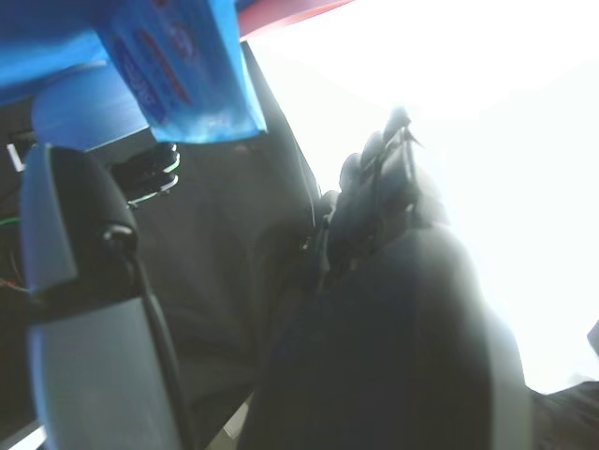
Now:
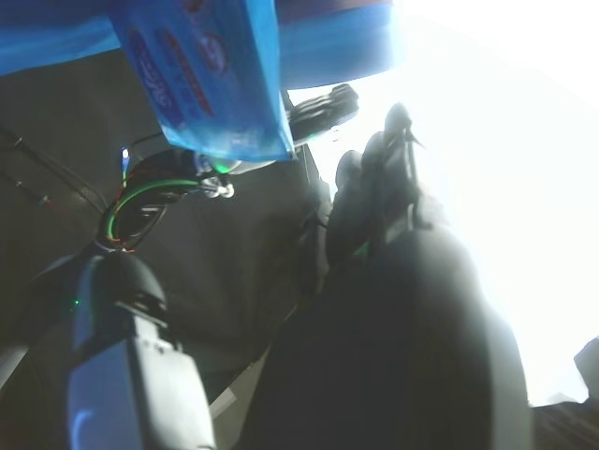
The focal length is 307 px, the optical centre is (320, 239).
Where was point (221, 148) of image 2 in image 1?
[200, 134]
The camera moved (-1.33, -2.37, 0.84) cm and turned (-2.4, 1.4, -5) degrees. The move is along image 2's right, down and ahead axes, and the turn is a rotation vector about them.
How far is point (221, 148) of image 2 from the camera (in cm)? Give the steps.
Same point in image 1: (200, 134)
Lens distortion: small
Corrected for the turn = (200, 134) rotated by (2.4, -1.4, 5) degrees = (200, 108)
Shift in y = 108 - 148 = -40 px
Pixels from centre = 108 - 239 = -131 px
Depth = (focal length * move down - pixels from centre * move ahead) / shift = (307 * (-2.37) - (-131) * 0.84) / (-40) = (-727.59 - (-110.04)) / (-40) = -617.55 / (-40) = 15.4 cm
